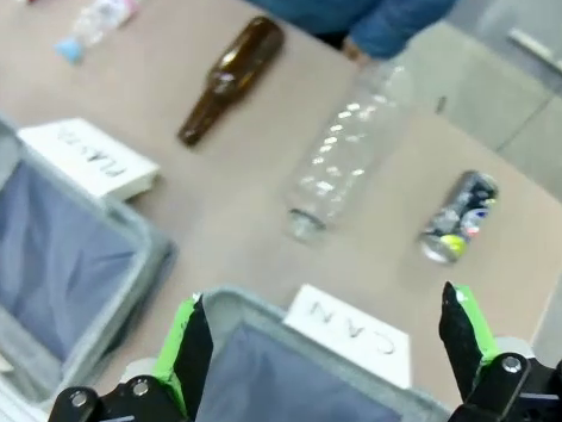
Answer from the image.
The real-world length of the dark can at (461, 216) comes to approximately 12.6cm.
The camera is separated from the dark can at (461, 216) by 48.1cm.
